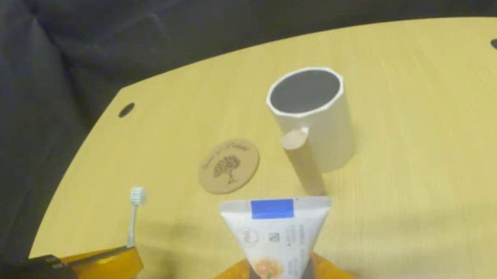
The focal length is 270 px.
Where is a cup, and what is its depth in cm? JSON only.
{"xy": [306, 95], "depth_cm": 30.5}
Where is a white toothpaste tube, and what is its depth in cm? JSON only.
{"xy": [276, 224], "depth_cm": 12.2}
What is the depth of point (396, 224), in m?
0.236
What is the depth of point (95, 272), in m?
0.168
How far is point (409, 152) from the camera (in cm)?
28.6
